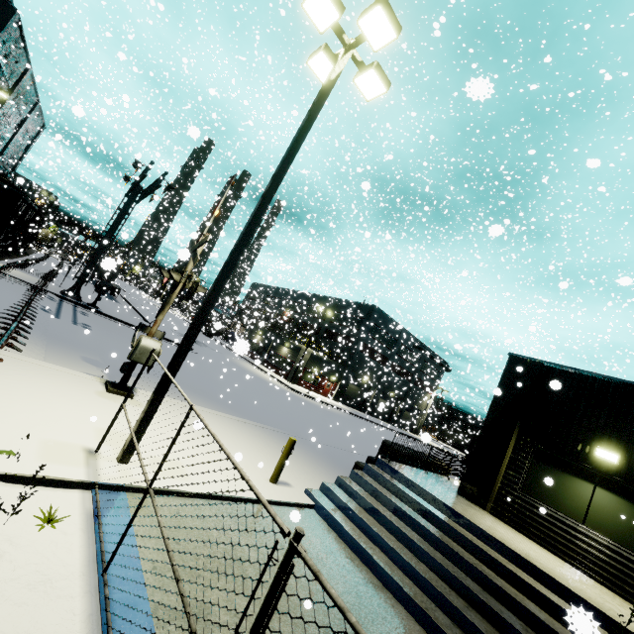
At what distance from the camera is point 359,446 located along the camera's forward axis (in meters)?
20.5

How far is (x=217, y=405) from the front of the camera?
13672 mm

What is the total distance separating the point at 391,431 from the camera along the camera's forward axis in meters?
44.2

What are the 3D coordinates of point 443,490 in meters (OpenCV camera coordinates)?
(3.88, 5.35, 9.75)

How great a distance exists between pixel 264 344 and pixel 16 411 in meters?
41.9

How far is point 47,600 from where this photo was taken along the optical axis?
10.2 feet

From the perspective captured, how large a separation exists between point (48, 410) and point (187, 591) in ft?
15.1

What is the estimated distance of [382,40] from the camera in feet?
21.5

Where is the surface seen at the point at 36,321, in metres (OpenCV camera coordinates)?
(-11.08, 0.18, 12.51)

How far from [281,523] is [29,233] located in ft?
141

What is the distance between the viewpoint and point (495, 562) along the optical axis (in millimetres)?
6668

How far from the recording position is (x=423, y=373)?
5719 cm

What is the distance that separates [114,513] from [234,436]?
544 cm

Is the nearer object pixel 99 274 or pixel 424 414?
pixel 99 274

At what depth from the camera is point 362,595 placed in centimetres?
549

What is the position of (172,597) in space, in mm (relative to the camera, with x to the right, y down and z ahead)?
(-1710, 3333, 3762)

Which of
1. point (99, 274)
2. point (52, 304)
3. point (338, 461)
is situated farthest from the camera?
point (99, 274)

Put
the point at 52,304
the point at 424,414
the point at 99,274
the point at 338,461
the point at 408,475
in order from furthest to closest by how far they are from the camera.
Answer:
1. the point at 424,414
2. the point at 99,274
3. the point at 52,304
4. the point at 338,461
5. the point at 408,475

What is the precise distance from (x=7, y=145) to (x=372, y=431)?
4696cm

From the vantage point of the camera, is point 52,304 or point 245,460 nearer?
point 245,460

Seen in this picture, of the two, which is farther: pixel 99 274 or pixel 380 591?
pixel 99 274

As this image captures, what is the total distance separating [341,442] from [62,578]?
55.1 feet

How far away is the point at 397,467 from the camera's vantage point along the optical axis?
9.98 m
